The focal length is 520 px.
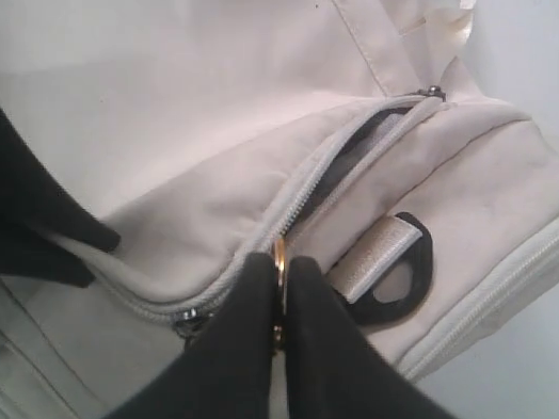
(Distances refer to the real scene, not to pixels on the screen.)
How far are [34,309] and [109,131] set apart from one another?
7.9 centimetres

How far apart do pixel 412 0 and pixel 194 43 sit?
0.180 metres

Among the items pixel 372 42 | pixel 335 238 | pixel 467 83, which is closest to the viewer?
pixel 335 238

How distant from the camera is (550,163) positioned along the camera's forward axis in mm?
207

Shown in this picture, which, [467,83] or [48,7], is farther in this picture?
[467,83]

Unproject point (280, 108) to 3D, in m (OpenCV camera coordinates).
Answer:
(0.000, -0.050, 0.256)

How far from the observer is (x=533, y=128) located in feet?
0.701

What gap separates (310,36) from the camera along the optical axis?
263mm

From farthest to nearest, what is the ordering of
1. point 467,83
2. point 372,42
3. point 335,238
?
point 467,83 > point 372,42 > point 335,238

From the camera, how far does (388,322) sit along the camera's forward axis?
195 mm

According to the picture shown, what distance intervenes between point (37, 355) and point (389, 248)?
136mm

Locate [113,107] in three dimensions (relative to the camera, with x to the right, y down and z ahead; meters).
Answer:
(-0.073, -0.045, 0.232)

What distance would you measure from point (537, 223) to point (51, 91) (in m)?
0.204

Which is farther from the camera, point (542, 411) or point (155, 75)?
point (542, 411)

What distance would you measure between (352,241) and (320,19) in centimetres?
13.0

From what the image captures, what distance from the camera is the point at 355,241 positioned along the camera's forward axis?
0.197 metres

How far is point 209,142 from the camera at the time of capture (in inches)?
9.51

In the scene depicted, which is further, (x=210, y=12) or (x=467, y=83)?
(x=467, y=83)

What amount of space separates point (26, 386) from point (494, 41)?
1.428 ft

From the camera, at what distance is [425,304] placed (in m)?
0.199

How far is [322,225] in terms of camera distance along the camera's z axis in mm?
191

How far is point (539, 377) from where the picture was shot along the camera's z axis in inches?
18.29

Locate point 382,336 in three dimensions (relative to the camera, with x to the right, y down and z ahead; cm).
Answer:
(3.7, 4.6, 19.4)
